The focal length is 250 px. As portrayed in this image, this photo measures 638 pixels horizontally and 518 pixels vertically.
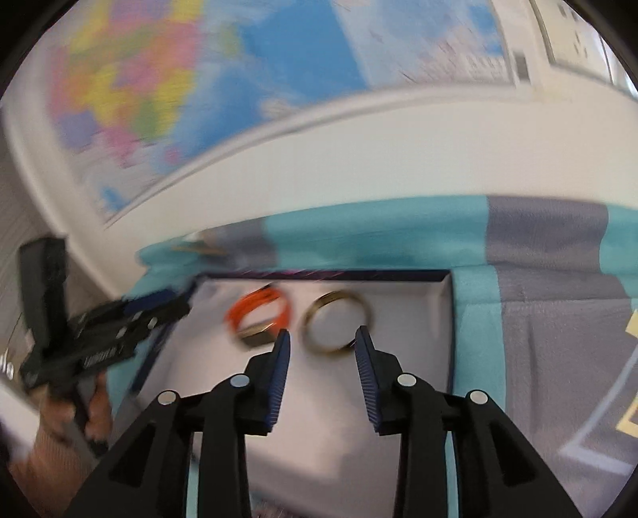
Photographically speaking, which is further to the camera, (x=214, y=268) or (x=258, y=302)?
(x=214, y=268)

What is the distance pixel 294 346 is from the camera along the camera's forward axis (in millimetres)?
207

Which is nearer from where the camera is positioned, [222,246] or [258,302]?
[258,302]

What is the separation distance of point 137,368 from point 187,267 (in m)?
0.213

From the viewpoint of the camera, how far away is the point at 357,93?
0.171 meters

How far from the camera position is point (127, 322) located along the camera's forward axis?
0.132 m

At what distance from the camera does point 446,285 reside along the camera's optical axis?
17.2 centimetres

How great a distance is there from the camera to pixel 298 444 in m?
0.145

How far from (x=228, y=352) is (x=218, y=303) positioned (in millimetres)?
79

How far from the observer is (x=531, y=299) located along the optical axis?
0.482 feet

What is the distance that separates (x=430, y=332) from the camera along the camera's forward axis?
17.1cm

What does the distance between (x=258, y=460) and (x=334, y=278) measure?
168 millimetres

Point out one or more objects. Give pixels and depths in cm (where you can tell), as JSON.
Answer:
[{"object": "bangle", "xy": [337, 331]}, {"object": "orange strap", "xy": [259, 309], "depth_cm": 25.0}]

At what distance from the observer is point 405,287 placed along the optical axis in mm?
204

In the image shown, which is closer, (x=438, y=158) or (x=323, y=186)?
(x=438, y=158)

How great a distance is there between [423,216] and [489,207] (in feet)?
0.228

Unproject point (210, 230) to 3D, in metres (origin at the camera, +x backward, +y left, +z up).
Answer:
(-0.351, 0.173, 0.069)

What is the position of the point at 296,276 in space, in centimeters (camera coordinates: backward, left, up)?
(-23.5, 2.4, -0.2)
